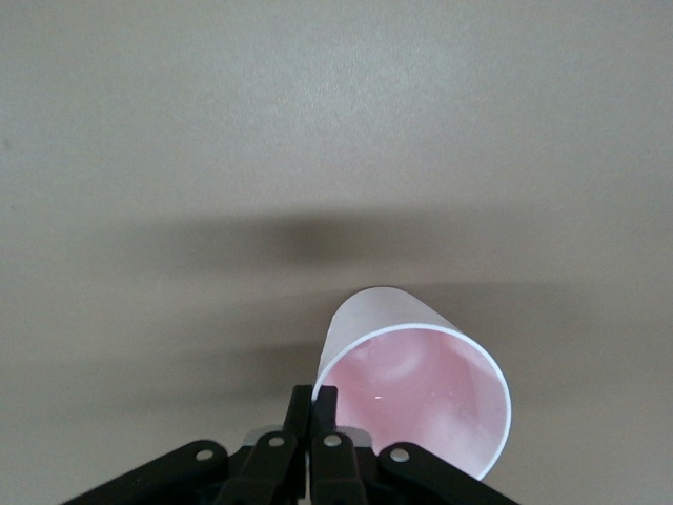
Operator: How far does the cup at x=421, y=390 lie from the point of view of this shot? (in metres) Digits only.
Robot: 0.212
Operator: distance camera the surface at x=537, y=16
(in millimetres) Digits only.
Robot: 190
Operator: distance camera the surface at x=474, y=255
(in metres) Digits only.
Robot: 0.217
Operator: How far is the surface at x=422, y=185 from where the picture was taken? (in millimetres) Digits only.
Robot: 208
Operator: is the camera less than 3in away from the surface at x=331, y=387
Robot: nope
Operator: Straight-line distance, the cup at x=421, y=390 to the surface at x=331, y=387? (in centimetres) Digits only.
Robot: 7.2
